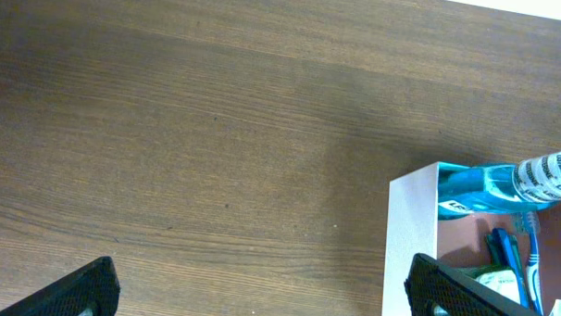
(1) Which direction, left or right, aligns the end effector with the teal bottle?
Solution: Right.
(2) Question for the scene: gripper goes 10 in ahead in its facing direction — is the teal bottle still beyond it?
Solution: No.
